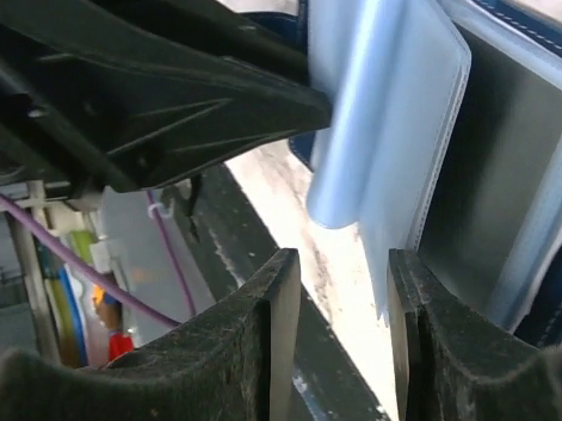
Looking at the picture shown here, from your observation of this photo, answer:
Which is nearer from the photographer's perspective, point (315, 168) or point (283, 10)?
point (315, 168)

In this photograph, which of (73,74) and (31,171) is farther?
(31,171)

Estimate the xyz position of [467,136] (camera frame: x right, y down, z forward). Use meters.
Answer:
(0.051, -0.020, 0.136)

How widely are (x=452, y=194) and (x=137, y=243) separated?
564 mm

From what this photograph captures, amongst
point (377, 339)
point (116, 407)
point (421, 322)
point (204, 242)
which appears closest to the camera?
point (116, 407)

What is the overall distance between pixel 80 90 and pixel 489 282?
0.456 feet

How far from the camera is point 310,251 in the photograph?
0.267 metres

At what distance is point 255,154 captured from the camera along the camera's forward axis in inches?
11.83

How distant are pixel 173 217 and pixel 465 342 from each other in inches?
16.81

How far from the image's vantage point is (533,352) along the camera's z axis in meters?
0.071

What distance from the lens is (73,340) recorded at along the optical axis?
7.074 ft

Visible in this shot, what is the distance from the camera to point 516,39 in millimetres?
115

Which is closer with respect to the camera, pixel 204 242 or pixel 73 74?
pixel 73 74

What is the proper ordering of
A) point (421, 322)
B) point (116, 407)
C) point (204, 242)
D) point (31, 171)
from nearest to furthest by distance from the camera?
point (116, 407), point (421, 322), point (31, 171), point (204, 242)

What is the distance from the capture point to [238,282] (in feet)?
1.199

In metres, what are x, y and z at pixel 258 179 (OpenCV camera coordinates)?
(-0.012, -0.018, 0.306)

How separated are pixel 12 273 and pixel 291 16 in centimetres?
242.4

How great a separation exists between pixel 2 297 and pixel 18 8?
242.1 centimetres

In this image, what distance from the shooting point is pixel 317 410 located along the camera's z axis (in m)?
0.300

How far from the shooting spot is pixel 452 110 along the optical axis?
0.125 meters

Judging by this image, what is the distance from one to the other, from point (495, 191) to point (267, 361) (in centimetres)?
7.3

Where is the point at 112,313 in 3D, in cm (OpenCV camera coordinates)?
(-25.2, 15.6, 85.0)

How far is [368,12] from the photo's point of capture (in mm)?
152
